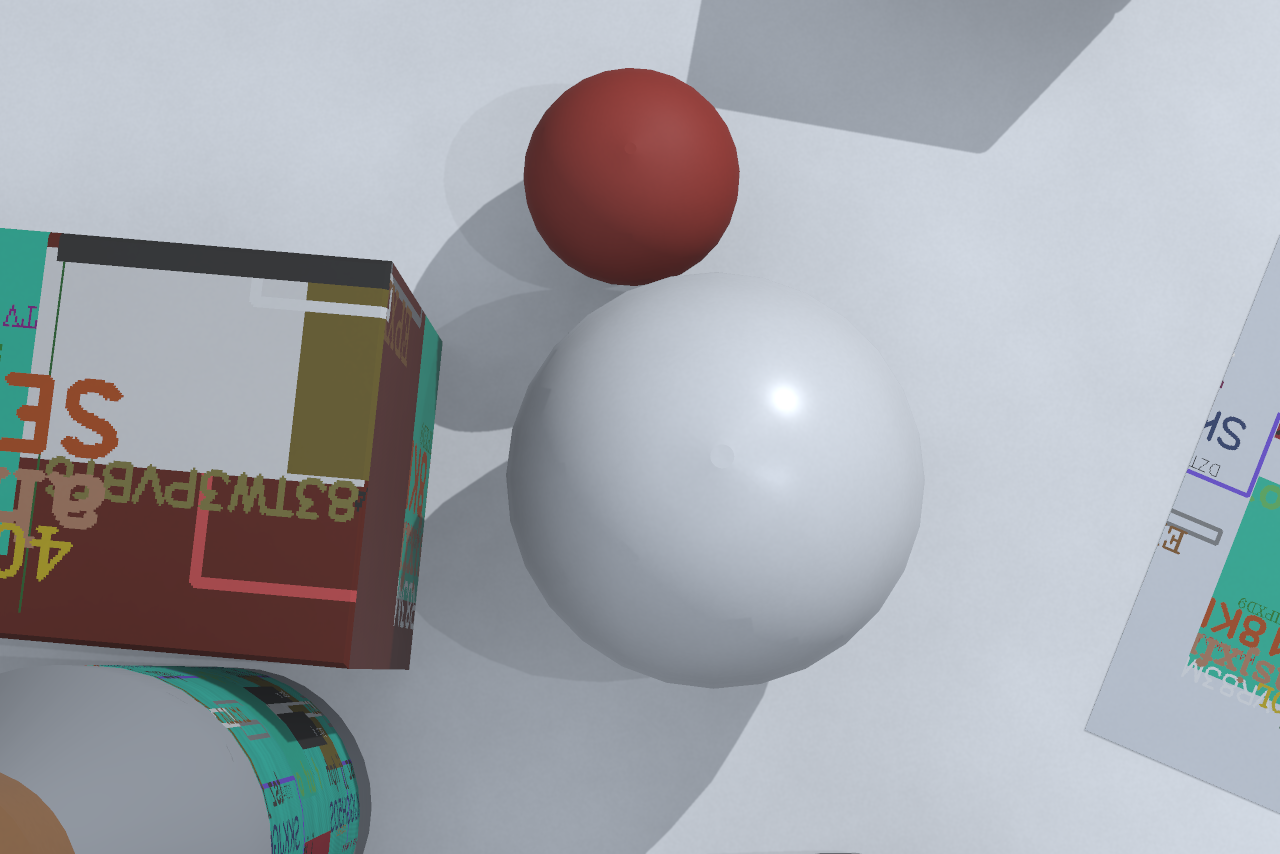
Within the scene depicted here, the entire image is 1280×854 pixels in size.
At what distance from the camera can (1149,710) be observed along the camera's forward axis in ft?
1.18

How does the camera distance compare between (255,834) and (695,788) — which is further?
(695,788)

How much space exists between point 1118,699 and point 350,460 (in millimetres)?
157

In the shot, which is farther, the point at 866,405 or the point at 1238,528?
the point at 1238,528

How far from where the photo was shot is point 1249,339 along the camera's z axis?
1.204 ft

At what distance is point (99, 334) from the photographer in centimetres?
29.3

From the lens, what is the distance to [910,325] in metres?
0.37

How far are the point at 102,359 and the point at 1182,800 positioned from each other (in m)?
0.21

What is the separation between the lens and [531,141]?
34.6 cm

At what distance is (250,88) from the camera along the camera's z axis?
37.5cm

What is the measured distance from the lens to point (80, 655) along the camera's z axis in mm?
361

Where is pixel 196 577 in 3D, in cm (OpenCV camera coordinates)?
(-6.7, 2.3, 28.8)

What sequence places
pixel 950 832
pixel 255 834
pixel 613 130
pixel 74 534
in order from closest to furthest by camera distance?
pixel 255 834, pixel 74 534, pixel 613 130, pixel 950 832

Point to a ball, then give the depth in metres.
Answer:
(631,177), 0.332 metres

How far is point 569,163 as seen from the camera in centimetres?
33.5

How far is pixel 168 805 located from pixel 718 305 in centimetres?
12.1

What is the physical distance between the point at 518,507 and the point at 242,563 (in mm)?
49

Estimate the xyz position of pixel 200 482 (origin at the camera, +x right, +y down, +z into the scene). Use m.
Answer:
(-0.067, 0.008, 0.290)
